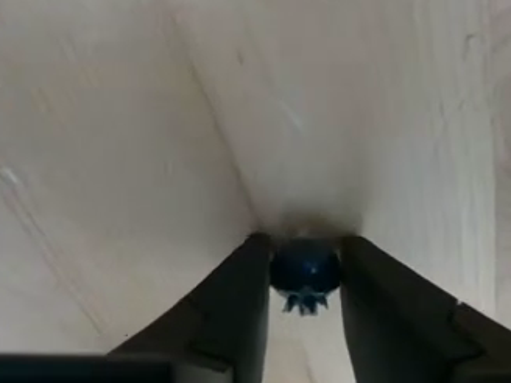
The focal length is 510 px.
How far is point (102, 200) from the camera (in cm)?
10.1
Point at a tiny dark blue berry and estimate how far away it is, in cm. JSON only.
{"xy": [303, 268], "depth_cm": 10.1}
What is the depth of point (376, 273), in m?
0.09
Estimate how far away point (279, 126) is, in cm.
9.5
